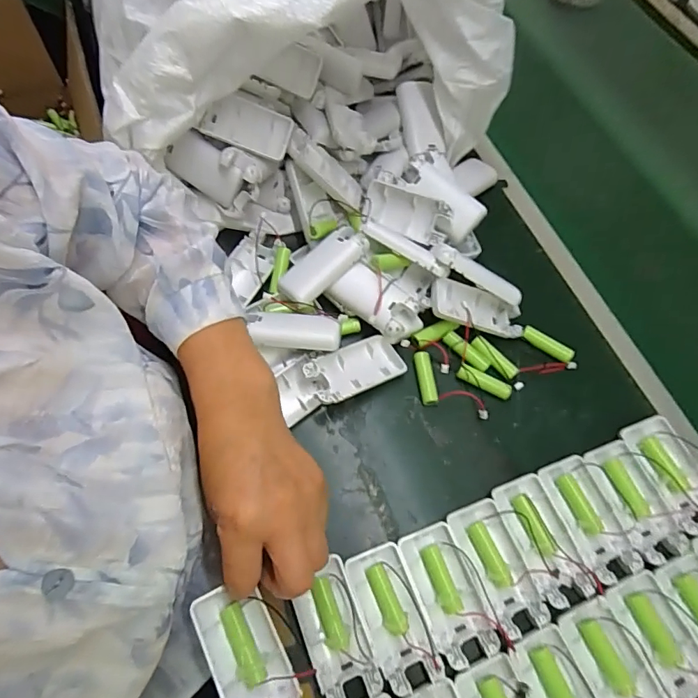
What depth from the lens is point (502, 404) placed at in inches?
16.97

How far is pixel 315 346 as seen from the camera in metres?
0.398

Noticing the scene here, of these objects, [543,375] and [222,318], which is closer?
[222,318]

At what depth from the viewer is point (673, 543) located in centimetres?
38.0

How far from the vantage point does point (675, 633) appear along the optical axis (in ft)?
1.152

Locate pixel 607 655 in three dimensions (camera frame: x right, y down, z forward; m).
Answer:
(0.188, 0.224, 0.337)

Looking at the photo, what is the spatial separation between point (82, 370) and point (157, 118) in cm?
24.5

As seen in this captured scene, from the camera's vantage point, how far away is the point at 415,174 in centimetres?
47.5

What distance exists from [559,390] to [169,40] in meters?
0.452

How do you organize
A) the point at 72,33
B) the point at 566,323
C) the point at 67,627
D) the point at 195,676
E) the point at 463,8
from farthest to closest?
the point at 72,33 → the point at 566,323 → the point at 463,8 → the point at 195,676 → the point at 67,627

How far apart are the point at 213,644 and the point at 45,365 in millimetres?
207

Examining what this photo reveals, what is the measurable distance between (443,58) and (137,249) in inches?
13.64

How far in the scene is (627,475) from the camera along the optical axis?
0.399 meters

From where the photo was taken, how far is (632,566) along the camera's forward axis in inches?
14.48

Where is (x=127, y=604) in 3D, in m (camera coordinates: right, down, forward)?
(-0.109, 0.127, 0.214)

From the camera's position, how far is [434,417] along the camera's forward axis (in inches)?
16.59

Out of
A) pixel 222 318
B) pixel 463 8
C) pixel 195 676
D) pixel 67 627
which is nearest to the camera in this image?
pixel 67 627

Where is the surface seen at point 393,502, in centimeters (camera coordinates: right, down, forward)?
(3.7, 13.1, 38.4)

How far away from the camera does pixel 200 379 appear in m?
0.312

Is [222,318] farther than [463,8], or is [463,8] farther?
[463,8]

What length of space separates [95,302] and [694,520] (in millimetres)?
479

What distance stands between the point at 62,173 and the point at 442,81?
1.222 ft

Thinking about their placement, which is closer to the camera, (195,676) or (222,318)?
(222,318)
